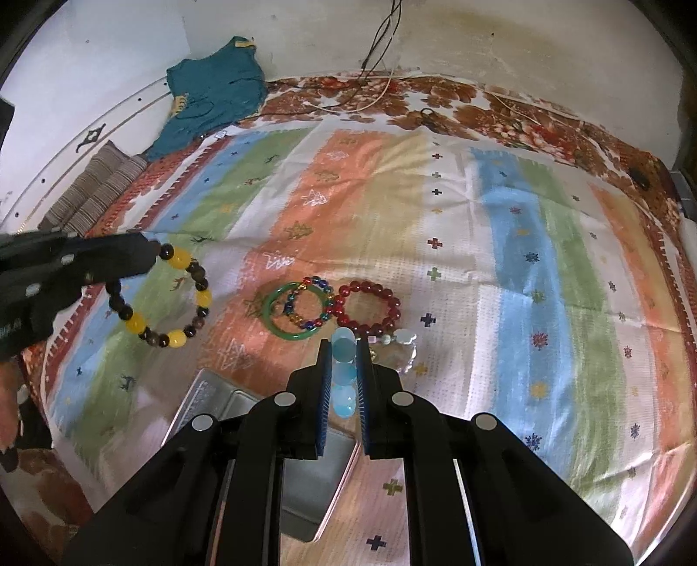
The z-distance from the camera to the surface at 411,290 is 11.8 in.
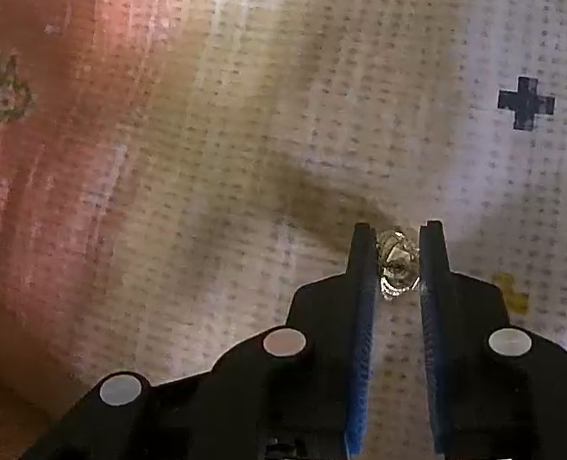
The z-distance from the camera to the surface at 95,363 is 6.2 in.
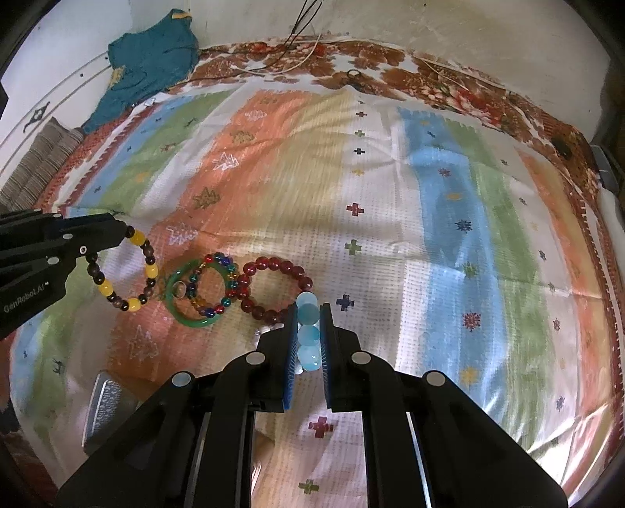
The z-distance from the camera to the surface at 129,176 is 12.2 in.
